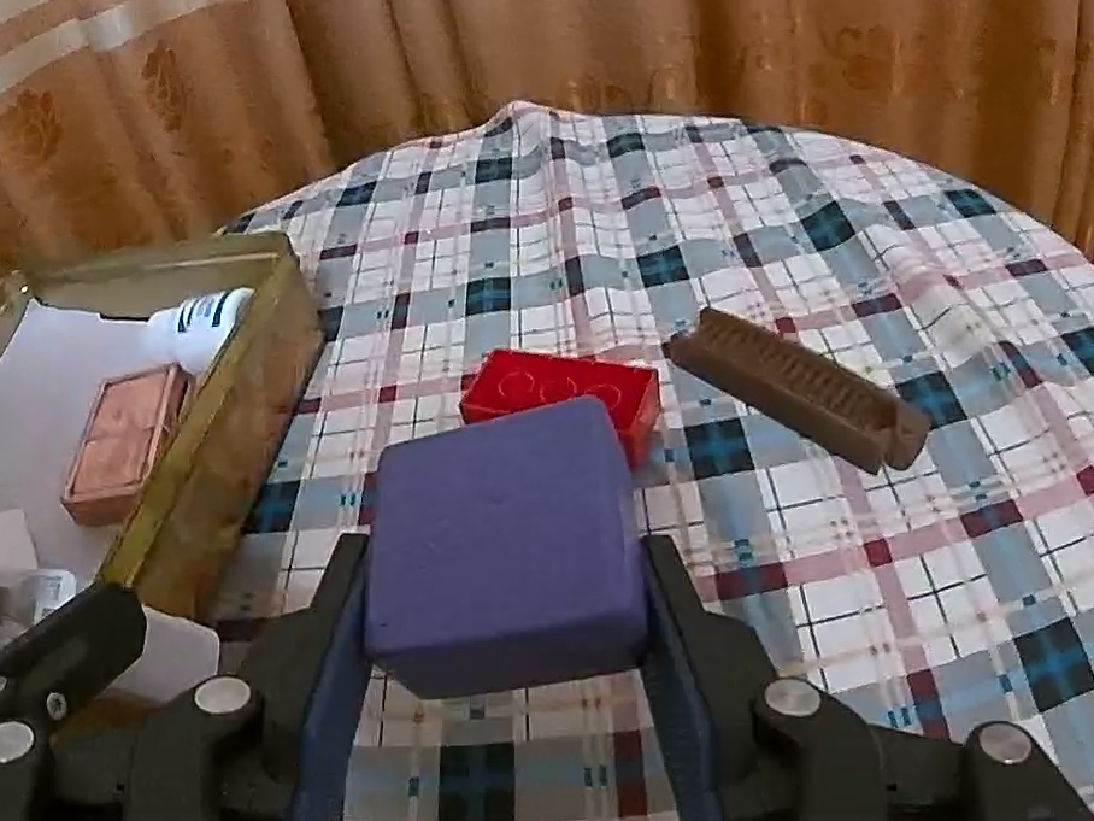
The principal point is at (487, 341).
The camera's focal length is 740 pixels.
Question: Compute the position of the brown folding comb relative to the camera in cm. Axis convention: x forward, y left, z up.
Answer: [22.2, -11.9, -2.0]

